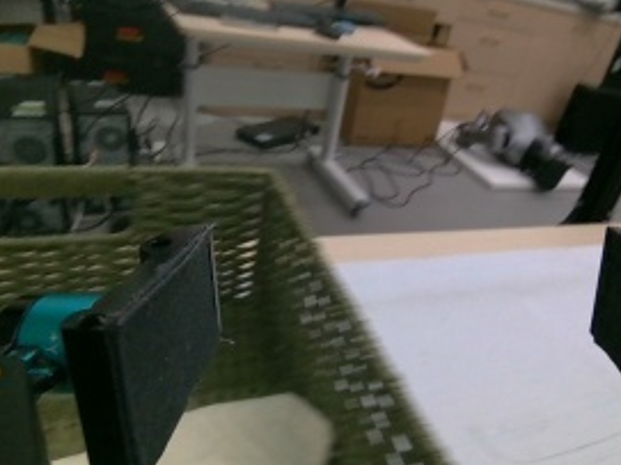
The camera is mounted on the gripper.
Input: For this photo, is the spot at pixel (521, 108) or the spot at pixel (303, 395) closer to the camera?
Output: It looks like the spot at pixel (303, 395) is nearer.
Input: Guess how far the spot at pixel (608, 5) is from the lens.
Output: About 3.068 m from the camera.
Input: Which is nearer to us in this shot, the spot at pixel (381, 145) or the spot at pixel (431, 440)?
Output: The spot at pixel (431, 440) is the nearer one.
Input: Is the spot at pixel (576, 349) nearer the camera than the spot at pixel (370, 374) is?
Output: nope
Input: Roughly how far is the spot at pixel (608, 5) from the spot at pixel (521, 108) in the actual scene?
Output: The distance is about 0.899 m.
Input: How far are the spot at pixel (431, 440) and the spot at pixel (576, 349) from each other?
Output: I get 0.308 m.
Input: Using depth, how far is the spot at pixel (381, 145) from the spot at pixel (303, 395)?
Output: 2.414 m or so.
